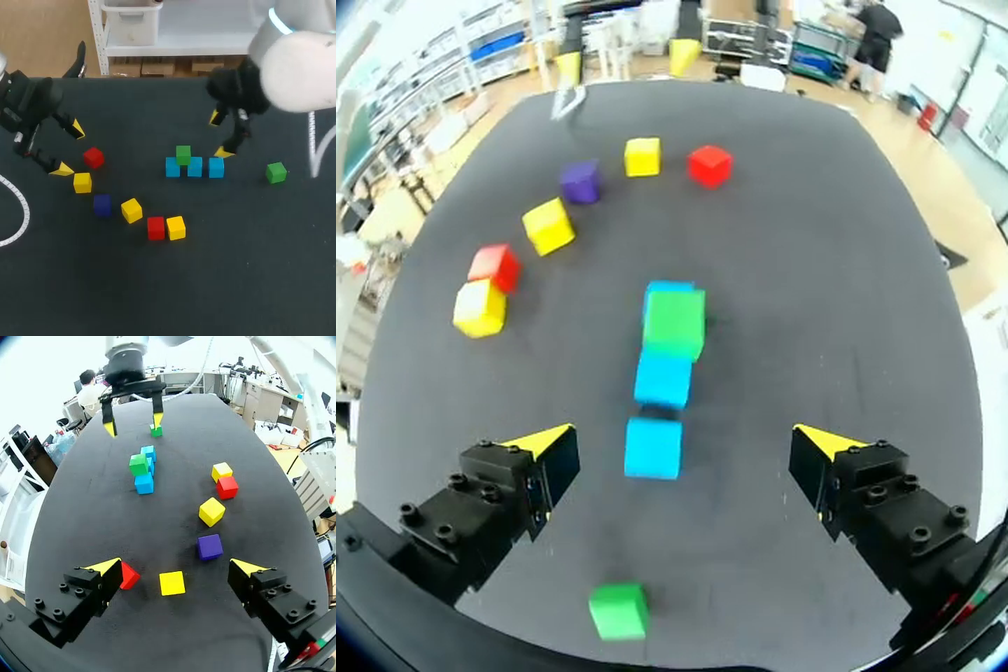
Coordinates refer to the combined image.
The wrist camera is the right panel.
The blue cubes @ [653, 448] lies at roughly 6.2 in from the camera.
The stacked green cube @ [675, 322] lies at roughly 6.0 in from the camera.
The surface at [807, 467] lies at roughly 3.3 in from the camera.
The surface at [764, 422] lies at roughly 7.5 in from the camera.
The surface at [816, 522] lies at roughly 6.3 in from the camera.
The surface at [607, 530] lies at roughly 6.4 in from the camera.
